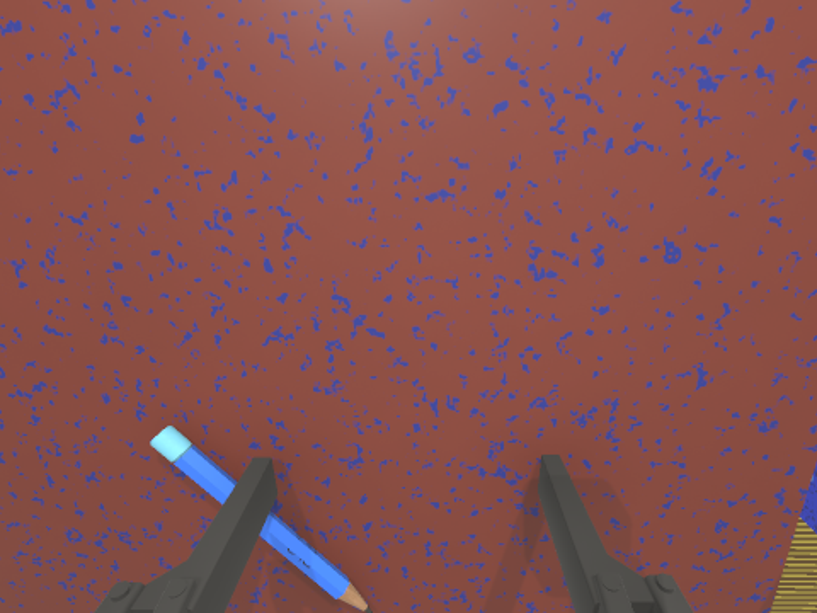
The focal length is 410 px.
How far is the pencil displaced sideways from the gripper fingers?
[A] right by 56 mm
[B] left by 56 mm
[B]
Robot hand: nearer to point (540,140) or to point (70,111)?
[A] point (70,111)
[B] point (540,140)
[B]
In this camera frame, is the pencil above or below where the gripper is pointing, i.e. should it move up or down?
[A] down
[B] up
[A]
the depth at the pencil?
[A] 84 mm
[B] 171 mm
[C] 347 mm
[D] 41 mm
[B]
